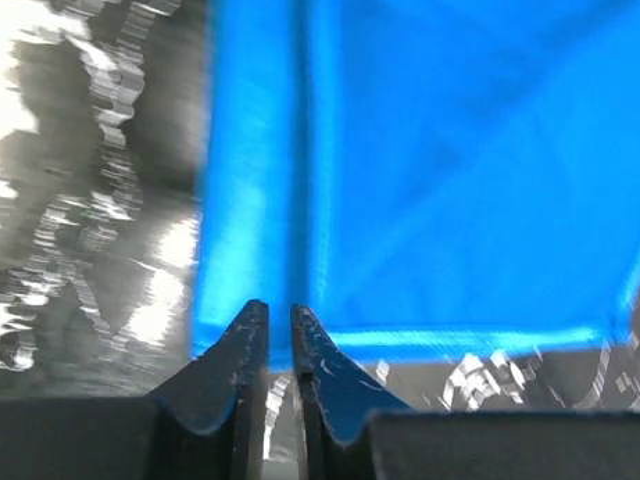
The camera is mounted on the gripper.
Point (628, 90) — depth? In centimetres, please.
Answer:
25.6 cm
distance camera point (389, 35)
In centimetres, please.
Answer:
21.0 cm
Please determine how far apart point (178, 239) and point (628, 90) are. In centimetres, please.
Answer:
21.4 cm
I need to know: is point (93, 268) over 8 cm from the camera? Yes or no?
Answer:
yes
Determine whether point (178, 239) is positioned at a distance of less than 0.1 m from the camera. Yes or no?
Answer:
no
